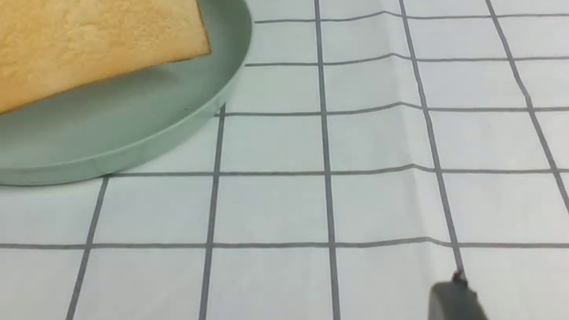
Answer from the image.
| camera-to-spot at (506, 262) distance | 273 mm |
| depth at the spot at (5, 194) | 304 mm |
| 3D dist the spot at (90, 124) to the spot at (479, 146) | 177 mm |
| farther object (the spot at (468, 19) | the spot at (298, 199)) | the spot at (468, 19) |
